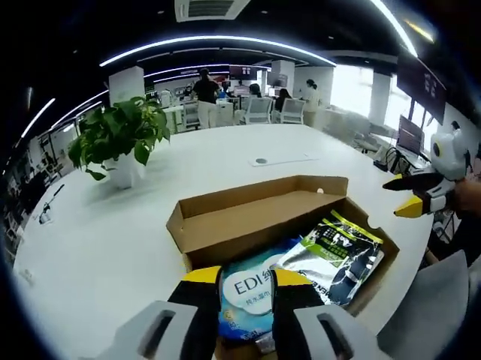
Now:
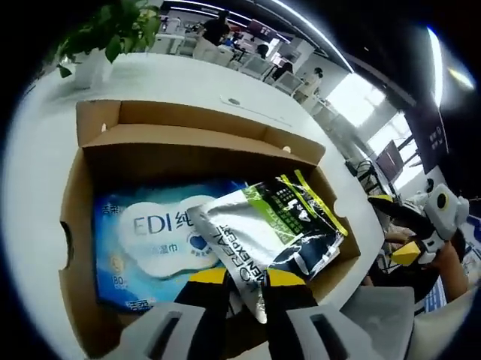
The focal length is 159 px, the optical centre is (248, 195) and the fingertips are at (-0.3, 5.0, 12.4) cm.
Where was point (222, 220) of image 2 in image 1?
[293, 266]
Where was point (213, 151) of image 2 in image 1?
[273, 227]
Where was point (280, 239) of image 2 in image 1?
[334, 265]
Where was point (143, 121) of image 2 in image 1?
[204, 212]
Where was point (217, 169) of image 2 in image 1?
[279, 235]
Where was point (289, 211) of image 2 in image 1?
[335, 244]
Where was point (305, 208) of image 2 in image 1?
[346, 237]
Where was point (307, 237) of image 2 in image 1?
[351, 257]
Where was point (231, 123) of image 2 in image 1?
[269, 187]
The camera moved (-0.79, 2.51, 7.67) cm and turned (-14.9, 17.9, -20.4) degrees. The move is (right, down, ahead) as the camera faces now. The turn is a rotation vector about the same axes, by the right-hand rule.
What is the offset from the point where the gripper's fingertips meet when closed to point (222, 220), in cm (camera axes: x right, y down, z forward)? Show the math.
In image 1: (293, 266)
Lens distortion: small
With the camera's turn undone = (293, 266) rotated by (14.9, -17.9, 20.4) degrees = (224, 222)
Disparity in x = 224 - 222 = 2 px, too small to triangulate
Depth: about 14.1 cm
Right of the camera = (x - centre x) * depth / focal length = (222 - 248) * 14.1 / 159 = -2.3 cm
Down from the camera = (y - centre y) * depth / focal length = (220 - 195) * 14.1 / 159 = 2.2 cm
From the fingertips = (right, down, depth) - fingertips = (-2.3, 2.2, 14.1) - (-0.3, 5.0, 12.4) = (-2.0, -2.8, 1.7) cm
Between the fingers? no
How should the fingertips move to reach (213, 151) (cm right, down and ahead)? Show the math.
In image 1: (273, 227)
Lens distortion: small
With the camera's turn undone = (273, 227) rotated by (14.9, -17.9, 20.4) degrees = (218, 184)
Disparity in y = 184 - 151 = 33 px
Pixels from centre = 184 - 195 = -11 px
Depth = (focal length * move down - pixels from centre * move ahead) / disparity = (159 * 2.51 - (-11) * 7.67) / 33 = (399.09 - (-84.37)) / 33 = 483.46 / 33 = 14.7 cm
Right of the camera: about -3.3 cm
Down from the camera: about -4.2 cm
From the fingertips = (right, down, depth) - fingertips = (-3.3, -4.2, 14.7) - (-0.3, 5.0, 12.4) = (-3.0, -9.2, 2.3) cm
Between the fingers? no
